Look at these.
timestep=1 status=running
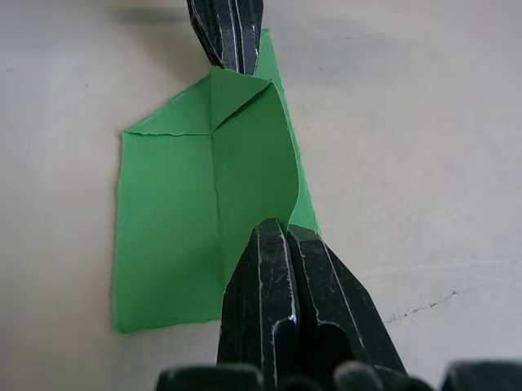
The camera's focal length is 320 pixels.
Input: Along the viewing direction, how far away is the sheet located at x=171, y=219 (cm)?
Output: ~11.6 cm
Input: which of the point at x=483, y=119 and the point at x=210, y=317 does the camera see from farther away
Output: the point at x=483, y=119
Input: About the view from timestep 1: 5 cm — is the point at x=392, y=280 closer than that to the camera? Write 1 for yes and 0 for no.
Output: 0
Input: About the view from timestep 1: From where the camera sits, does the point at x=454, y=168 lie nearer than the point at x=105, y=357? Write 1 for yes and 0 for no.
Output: 0
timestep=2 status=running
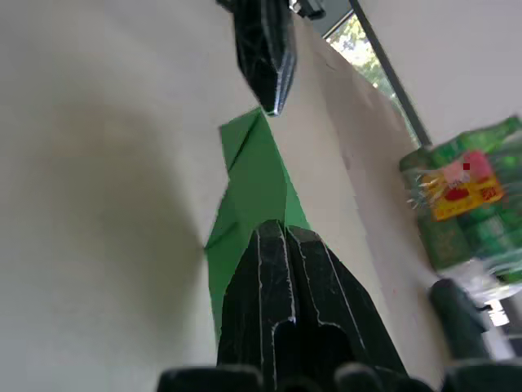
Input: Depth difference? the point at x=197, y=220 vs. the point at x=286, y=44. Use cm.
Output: ~3.0 cm
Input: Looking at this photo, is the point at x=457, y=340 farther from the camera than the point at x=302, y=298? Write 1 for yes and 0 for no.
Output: 1
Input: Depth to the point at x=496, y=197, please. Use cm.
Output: ~40.0 cm
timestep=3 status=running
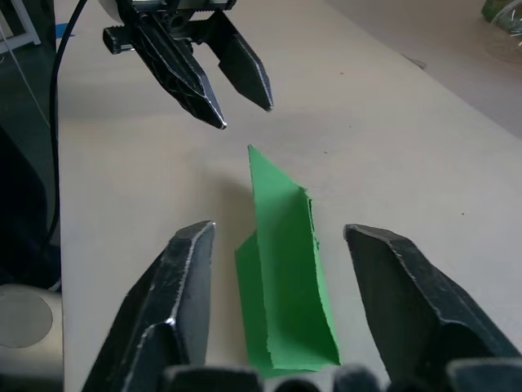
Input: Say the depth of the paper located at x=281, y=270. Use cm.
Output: ~14.7 cm
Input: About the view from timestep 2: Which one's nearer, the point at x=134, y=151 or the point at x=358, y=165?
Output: the point at x=134, y=151
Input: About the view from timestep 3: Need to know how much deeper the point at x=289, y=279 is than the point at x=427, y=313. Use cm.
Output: ~8.4 cm
